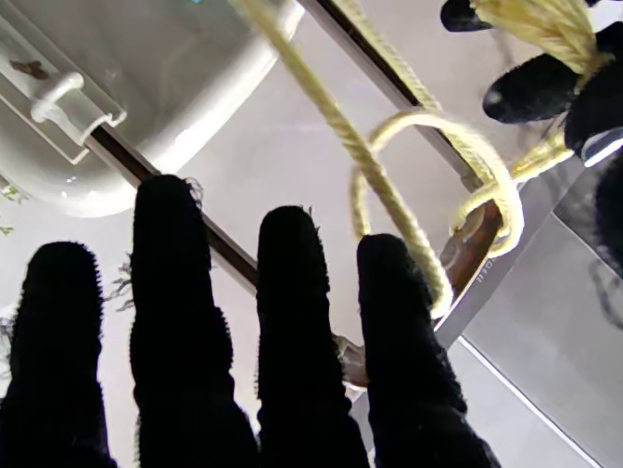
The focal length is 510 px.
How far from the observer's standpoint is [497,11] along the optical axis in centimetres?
15.6

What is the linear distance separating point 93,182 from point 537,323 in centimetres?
49.4

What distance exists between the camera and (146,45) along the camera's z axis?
21.1cm

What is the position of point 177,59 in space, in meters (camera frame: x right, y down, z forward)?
(-0.061, -0.078, 0.219)

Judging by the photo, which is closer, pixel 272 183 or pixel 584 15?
pixel 584 15

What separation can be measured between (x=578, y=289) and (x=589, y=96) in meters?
0.475

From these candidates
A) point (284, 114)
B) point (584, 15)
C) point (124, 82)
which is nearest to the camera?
point (584, 15)

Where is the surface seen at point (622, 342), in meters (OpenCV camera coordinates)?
(0.333, 0.115, 0.583)

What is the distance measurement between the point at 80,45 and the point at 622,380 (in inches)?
24.60

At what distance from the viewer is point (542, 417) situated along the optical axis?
1.889 ft

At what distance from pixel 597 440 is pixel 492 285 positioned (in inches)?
8.57

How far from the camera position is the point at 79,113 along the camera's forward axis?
7.56 inches

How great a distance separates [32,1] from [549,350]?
1.849ft

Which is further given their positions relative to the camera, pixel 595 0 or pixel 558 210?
pixel 558 210

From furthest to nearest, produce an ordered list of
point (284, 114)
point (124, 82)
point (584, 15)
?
point (284, 114), point (124, 82), point (584, 15)

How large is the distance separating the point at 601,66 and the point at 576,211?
456 mm

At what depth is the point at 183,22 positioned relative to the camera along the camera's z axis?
8.57 inches

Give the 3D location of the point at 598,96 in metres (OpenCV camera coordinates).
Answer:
(0.079, -0.039, 0.146)

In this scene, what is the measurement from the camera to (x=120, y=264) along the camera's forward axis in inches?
17.27

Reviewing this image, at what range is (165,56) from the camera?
0.710 feet

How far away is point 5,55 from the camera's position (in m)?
0.177

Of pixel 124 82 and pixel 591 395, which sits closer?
pixel 124 82

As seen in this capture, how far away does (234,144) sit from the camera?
0.439 meters
